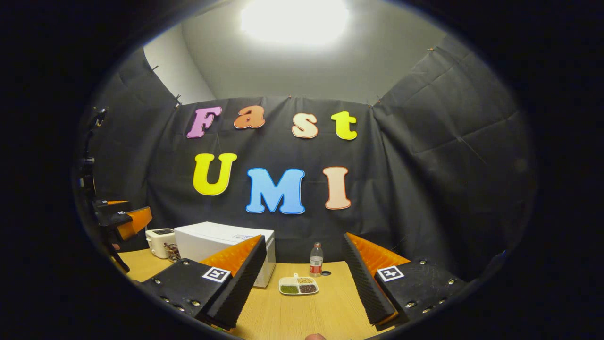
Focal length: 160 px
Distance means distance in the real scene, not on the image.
Euclidean pixel <356, 210>–pixel <336, 166> - 0.338 m
nearer to lens (the microwave oven seen at <222, 246> / the bottle seen at <316, 259>) - The microwave oven
distance the microwave oven seen at <222, 246> to the bottle seen at <316, 259> - 0.403 m
viewer distance to pixel <271, 154> - 0.933 m
farther item, pixel <303, 134> vs pixel <224, 196> - Pixel <303, 134>
pixel <188, 100>/pixel <336, 166> farther from lens - Pixel <188, 100>
distance from camera to pixel <356, 210> - 0.870 m
